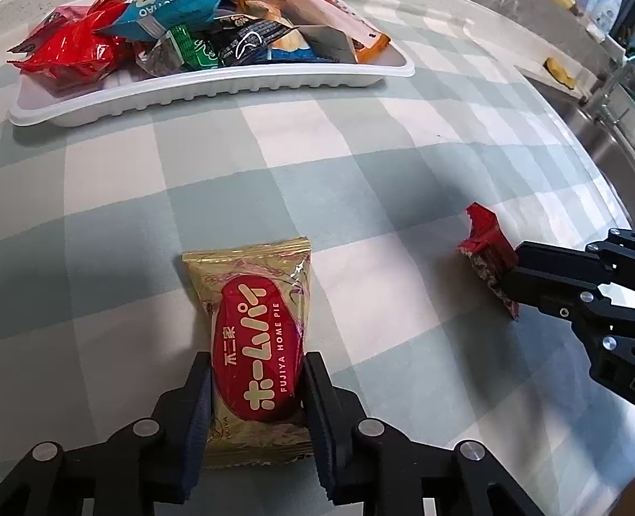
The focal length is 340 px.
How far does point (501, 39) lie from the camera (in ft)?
1.53

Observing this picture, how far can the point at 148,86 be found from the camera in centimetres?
14.5

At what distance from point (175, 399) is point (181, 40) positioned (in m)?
0.18

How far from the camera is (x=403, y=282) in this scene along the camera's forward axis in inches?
6.41

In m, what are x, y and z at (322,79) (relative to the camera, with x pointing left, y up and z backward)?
(-0.008, 0.121, -0.209)

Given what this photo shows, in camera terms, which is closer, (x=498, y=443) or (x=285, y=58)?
(x=498, y=443)

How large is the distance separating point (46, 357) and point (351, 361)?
0.420ft

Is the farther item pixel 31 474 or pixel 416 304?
pixel 416 304

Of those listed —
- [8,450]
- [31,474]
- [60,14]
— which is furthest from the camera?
[60,14]

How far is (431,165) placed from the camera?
21.2 cm

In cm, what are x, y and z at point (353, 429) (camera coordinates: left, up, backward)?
(-1.0, -4.3, -7.8)

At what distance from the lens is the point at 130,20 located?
131 mm

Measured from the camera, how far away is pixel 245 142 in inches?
7.00

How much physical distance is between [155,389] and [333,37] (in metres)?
0.24

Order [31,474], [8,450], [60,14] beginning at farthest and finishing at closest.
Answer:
1. [60,14]
2. [8,450]
3. [31,474]

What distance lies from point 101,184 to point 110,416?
4.40 inches

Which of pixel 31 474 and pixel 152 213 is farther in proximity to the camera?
pixel 152 213

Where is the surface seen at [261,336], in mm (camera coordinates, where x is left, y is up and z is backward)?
(18, -25, -107)

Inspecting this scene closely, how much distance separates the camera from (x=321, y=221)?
6.53 inches

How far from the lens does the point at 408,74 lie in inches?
8.56

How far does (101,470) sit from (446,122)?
290 millimetres

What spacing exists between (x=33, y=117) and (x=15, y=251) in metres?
0.07

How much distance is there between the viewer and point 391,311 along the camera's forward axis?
15.4 cm
